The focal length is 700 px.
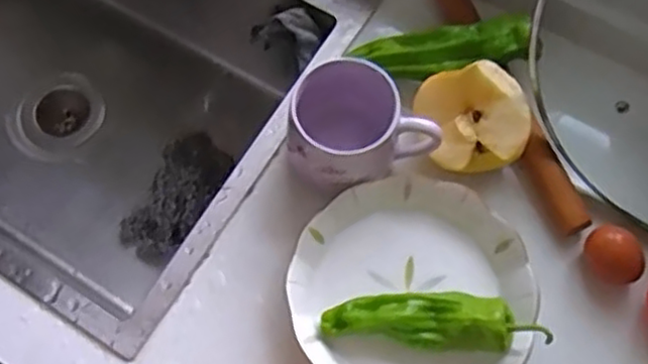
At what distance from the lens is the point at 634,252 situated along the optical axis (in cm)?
57.6

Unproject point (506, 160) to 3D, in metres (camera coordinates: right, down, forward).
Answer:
(0.148, -0.017, 0.584)

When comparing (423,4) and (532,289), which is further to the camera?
(423,4)

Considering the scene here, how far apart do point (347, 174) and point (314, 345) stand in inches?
5.55

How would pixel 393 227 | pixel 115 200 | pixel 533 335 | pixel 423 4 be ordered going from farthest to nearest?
pixel 115 200 > pixel 423 4 > pixel 393 227 > pixel 533 335

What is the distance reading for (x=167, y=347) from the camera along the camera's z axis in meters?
0.571

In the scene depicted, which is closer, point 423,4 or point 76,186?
point 423,4

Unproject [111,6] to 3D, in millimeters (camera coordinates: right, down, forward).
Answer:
(-301, -249, 970)

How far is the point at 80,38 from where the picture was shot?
0.976m

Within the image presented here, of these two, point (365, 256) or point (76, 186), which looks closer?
point (365, 256)

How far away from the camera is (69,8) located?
38.20 inches

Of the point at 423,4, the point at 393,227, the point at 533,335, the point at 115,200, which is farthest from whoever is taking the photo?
the point at 115,200

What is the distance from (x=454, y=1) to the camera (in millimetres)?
693

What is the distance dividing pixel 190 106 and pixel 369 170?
663 millimetres

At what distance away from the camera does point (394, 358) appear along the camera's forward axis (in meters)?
0.565

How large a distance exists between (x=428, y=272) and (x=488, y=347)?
0.079m

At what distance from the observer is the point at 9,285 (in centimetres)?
58.3

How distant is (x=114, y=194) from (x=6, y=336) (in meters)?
0.291

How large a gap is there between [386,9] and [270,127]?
17.9 centimetres

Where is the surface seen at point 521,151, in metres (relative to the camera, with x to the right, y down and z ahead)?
(0.163, -0.025, 0.593)

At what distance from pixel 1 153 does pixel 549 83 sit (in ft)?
2.323

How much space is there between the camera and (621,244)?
57.8 centimetres

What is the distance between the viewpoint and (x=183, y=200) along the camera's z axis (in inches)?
30.58
